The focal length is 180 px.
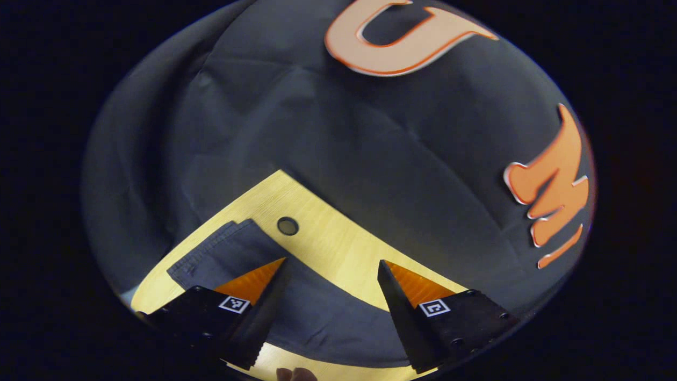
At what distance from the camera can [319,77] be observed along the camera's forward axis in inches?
12.30

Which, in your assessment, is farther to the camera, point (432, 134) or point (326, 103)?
point (326, 103)

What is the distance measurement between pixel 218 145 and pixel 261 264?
49.3 centimetres

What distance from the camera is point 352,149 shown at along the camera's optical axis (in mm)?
395

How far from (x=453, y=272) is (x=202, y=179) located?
1.10 m

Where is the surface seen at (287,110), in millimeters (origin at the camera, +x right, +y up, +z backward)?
(-140, 249, -413)

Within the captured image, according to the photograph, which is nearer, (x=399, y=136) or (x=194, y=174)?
(x=399, y=136)

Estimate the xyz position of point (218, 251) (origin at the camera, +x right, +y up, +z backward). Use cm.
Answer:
(-26.8, -15.3, -29.3)

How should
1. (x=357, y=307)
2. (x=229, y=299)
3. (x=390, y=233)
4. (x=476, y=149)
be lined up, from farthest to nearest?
1. (x=390, y=233)
2. (x=357, y=307)
3. (x=476, y=149)
4. (x=229, y=299)

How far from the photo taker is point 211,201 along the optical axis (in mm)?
606

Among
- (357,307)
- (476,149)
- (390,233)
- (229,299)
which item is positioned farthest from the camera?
(390,233)

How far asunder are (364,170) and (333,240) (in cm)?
24.6

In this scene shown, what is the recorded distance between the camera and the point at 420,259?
52.5cm

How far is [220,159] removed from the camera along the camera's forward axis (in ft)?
1.76

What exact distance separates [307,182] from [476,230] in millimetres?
540

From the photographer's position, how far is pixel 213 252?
0.28 m

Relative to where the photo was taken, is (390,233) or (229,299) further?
(390,233)

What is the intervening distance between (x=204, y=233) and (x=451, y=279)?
898mm

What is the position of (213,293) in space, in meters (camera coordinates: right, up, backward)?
(-0.076, -0.071, -0.065)

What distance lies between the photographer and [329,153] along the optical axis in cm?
44.0

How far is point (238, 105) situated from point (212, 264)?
19.91 inches

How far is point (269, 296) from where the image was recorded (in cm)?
8.7

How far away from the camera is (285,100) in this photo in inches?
15.45
